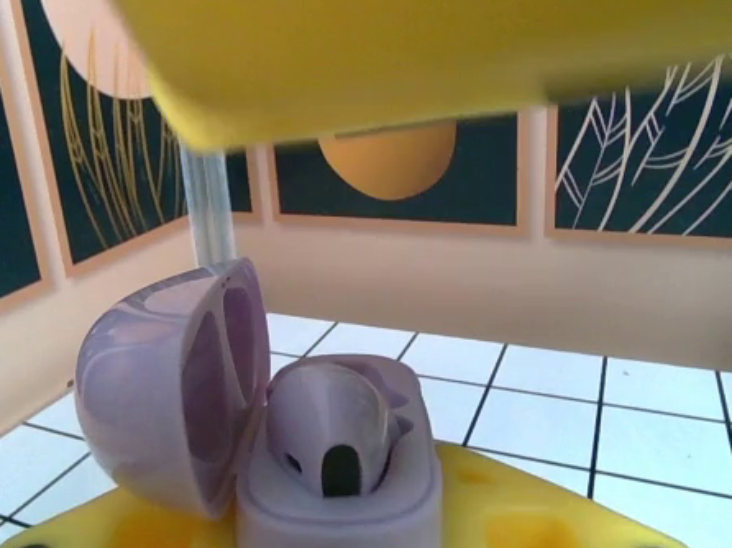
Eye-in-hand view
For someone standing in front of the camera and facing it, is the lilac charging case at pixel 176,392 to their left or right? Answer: right
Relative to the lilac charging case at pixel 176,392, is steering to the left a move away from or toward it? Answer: toward
